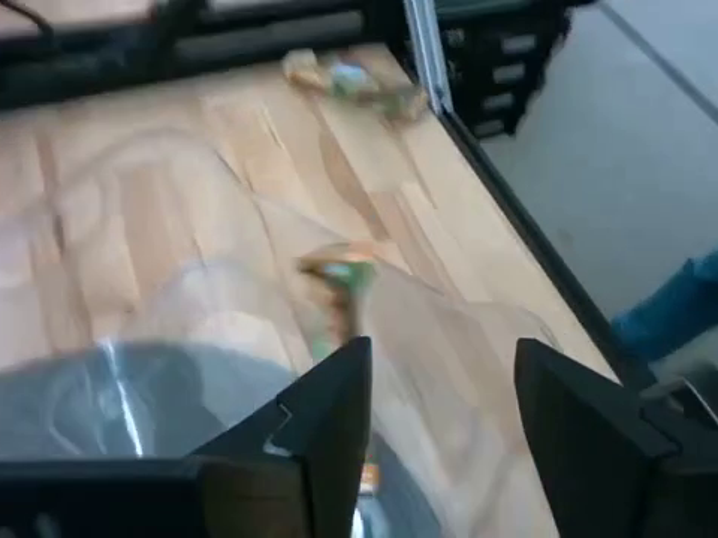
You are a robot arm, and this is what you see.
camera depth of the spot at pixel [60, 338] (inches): 12.4
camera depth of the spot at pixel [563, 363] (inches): 3.4
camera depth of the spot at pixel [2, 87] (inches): 15.7
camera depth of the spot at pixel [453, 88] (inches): 22.6
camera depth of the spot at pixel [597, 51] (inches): 74.6
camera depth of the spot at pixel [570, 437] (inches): 3.0
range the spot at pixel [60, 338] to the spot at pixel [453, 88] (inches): 18.6
